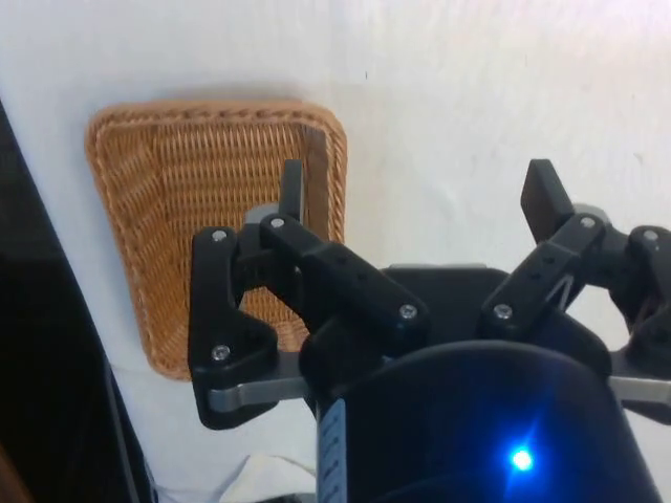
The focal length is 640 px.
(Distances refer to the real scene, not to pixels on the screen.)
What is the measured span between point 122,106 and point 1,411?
1.130 meters

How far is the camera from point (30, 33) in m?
0.479

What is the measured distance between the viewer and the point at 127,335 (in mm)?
688

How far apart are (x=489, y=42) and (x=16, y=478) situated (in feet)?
2.793

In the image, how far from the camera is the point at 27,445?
129.5cm

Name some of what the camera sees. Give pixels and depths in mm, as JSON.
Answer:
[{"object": "wicker basket", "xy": [198, 210], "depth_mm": 567}]

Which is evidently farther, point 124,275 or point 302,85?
point 124,275

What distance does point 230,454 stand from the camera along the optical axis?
836mm

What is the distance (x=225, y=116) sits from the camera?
0.459 m

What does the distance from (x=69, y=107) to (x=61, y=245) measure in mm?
152

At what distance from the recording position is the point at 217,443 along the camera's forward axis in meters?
0.821

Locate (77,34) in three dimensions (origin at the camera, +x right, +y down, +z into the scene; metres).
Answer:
(-0.194, -0.171, 0.480)

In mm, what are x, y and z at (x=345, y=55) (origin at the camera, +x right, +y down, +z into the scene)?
(6, -162, 497)

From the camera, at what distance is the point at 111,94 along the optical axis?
512 mm

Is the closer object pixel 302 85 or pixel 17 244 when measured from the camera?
pixel 302 85

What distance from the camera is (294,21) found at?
479mm

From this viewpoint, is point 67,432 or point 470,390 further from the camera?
point 67,432

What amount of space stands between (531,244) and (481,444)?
554 millimetres
